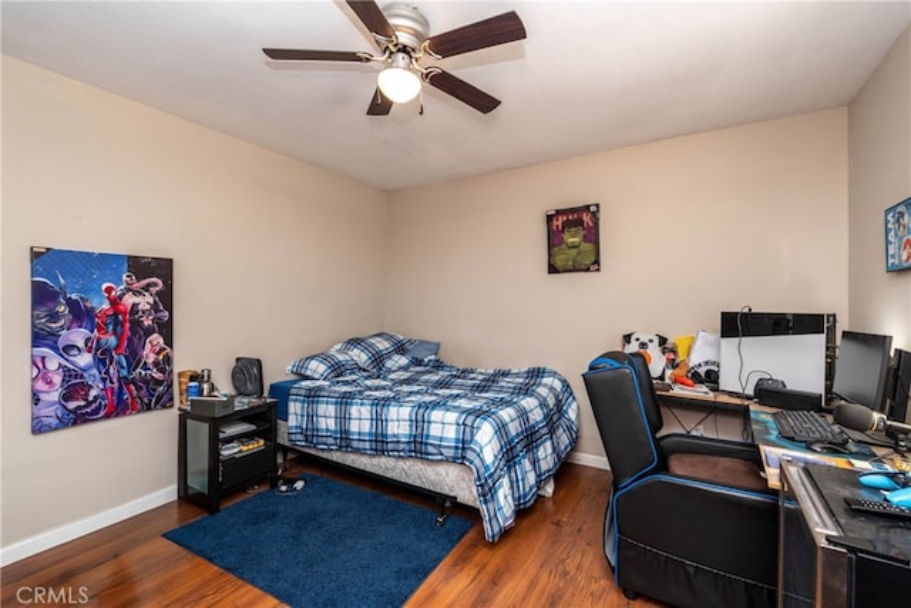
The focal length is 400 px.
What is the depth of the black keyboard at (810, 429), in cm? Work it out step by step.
Opposite edges: (774, 422), (846, 434)
Physical size ≈ 31.4 cm
Size in pixels = sqrt((846 - 774)^2 + (434 - 422)^2) = 73 px
Depth = focal length * physical size / size in pixels = 400 * 31.4 / 73 = 172.1 cm
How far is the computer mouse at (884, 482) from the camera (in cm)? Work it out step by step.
Opposite edges: (858, 481), (910, 481)
Physical size ≈ 14.7 cm
Size in pixels = 910 - 858 = 52 px
Depth = focal length * physical size / size in pixels = 400 * 14.7 / 52 = 113.1 cm
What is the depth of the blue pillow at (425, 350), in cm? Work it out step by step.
Opposite edges: (407, 347), (439, 351)
Physical size ≈ 33.7 cm
Size in pixels = sqrt((439 - 407)^2 + (351 - 347)^2) = 32 px
Depth = focal length * physical size / size in pixels = 400 * 33.7 / 32 = 421.3 cm
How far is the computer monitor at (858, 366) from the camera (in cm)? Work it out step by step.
Opposite edges: (867, 332), (857, 404)
Physical size ≈ 32.0 cm
Size in pixels = sqrt((867 - 857)^2 + (404 - 332)^2) = 73 px
Depth = focal length * physical size / size in pixels = 400 * 32.0 / 73 = 175.3 cm
